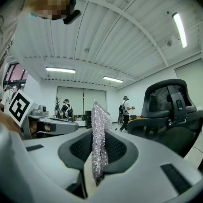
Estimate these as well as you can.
**Question:** Checking: how far is point (x=132, y=82) from my camera right now? (Unit: m)
**Answer:** roughly 3.38 m

**Question:** What's the camera's distance to point (x=79, y=95)? (Unit: m)
**Answer:** roughly 3.81 m

**Question:** distance from camera to point (x=68, y=58)? (Unit: m)
**Answer:** roughly 1.72 m

**Question:** Point (x=92, y=96) further away than point (x=89, y=75)? Write 1 for yes and 0 for no.
**Answer:** 1

**Question:** What's the as-the-crow-flies distance from point (x=139, y=57) to point (x=89, y=75)? (Unit: m)
**Answer:** roughly 2.44 m

